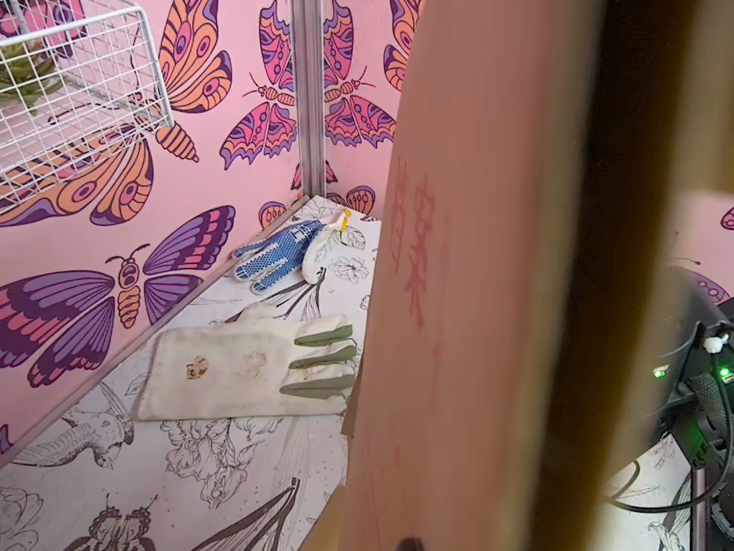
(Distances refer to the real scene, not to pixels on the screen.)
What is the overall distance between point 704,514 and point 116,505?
2.164 ft

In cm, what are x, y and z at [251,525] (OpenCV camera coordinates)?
(-11.6, 24.5, 49.9)

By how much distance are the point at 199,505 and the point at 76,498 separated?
0.121 meters

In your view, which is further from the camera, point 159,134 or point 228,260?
point 228,260

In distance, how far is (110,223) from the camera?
0.609m

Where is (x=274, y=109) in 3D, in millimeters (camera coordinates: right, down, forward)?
(-142, -250, 810)

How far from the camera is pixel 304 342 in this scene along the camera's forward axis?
0.661 meters

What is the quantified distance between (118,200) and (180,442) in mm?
277

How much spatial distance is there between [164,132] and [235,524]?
0.445 m

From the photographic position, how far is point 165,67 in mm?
614

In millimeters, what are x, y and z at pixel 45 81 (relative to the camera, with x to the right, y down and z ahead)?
(-268, -153, 453)

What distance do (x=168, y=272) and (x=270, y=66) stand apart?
330mm

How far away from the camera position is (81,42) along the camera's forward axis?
1.706 ft

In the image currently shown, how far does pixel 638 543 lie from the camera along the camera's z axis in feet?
1.577

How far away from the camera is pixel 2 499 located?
0.518 meters

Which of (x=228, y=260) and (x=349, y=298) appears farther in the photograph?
(x=228, y=260)

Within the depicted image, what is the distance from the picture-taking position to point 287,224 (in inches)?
33.95

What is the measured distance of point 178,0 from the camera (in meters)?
0.600

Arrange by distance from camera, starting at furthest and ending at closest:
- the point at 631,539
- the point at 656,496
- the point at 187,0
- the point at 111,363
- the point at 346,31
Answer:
the point at 346,31
the point at 111,363
the point at 187,0
the point at 656,496
the point at 631,539

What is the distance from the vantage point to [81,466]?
0.544 m

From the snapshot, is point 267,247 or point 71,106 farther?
point 267,247

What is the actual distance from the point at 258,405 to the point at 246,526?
13.5 centimetres

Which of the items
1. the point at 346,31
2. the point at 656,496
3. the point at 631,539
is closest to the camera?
the point at 631,539
